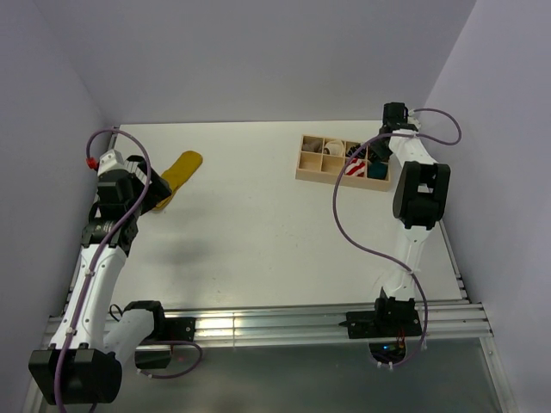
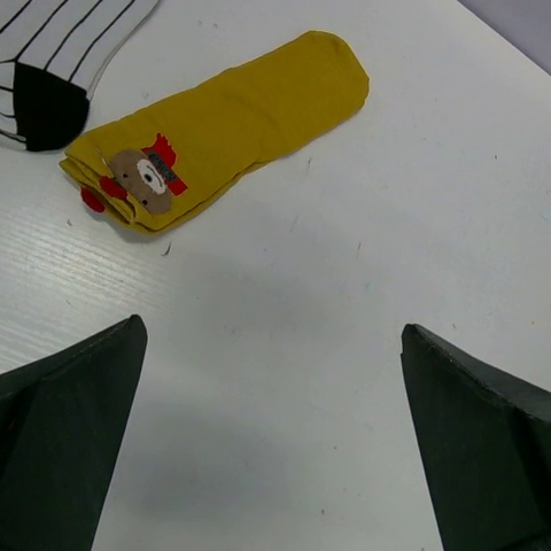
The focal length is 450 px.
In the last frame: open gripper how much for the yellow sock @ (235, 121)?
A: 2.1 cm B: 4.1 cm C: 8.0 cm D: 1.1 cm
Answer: C
